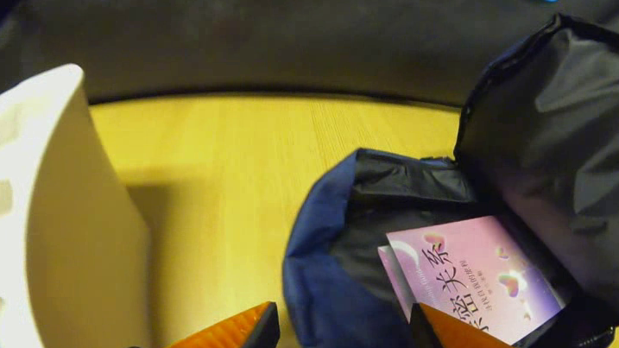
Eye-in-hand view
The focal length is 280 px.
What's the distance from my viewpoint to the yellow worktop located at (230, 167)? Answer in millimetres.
325 millimetres
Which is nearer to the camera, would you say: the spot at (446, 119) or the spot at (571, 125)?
the spot at (571, 125)
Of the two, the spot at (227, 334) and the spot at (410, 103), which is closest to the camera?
the spot at (227, 334)
